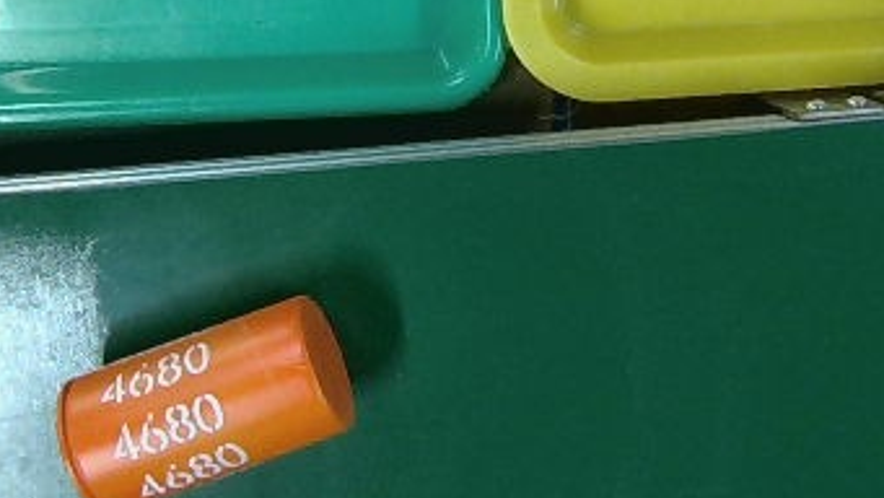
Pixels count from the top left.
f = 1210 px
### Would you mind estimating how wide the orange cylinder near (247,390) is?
4.5cm.

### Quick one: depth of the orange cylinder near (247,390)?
38.0cm.

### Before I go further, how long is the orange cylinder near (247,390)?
9.1cm.

